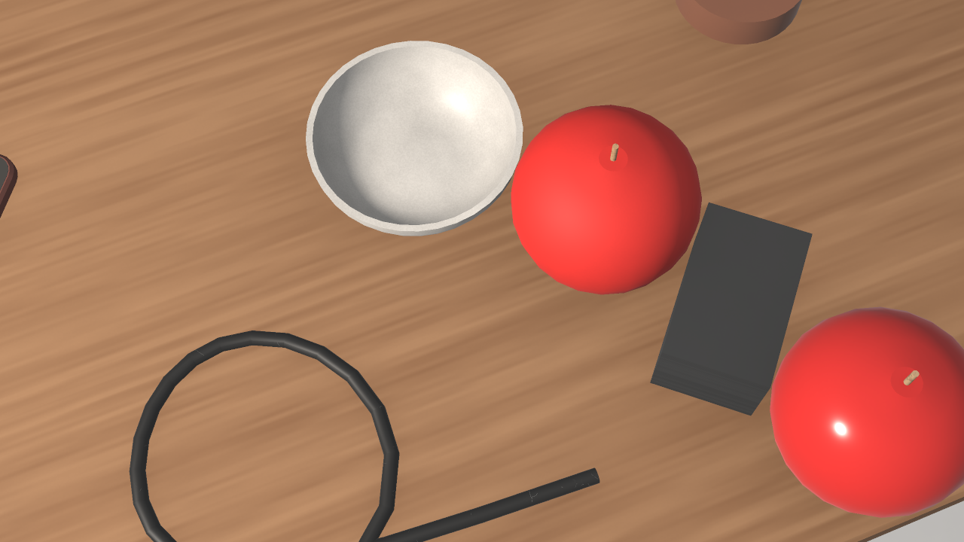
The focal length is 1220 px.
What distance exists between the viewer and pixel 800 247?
0.513 m

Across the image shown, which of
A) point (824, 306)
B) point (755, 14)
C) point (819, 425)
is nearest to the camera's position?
point (819, 425)

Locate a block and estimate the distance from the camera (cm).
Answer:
(732, 309), 50.2 cm

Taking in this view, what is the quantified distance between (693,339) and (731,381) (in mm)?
23

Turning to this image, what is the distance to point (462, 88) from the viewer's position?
57.5 cm

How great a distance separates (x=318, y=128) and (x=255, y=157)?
0.042 metres

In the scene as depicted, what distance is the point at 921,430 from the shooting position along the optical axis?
17.62 inches

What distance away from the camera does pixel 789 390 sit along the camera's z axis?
47.4 cm

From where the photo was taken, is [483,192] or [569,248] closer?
[569,248]

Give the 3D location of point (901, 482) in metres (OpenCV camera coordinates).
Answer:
(0.156, 0.079, 0.452)

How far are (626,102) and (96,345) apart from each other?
0.271 m

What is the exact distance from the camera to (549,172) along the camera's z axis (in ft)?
1.630

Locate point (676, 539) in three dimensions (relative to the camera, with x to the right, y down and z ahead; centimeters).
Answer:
(8.1, 11.1, 50.6)

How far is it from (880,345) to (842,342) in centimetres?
1.4

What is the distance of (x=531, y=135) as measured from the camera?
581 millimetres

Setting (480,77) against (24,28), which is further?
(24,28)

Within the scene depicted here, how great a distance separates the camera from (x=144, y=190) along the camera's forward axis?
572 mm

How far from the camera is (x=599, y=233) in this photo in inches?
19.27
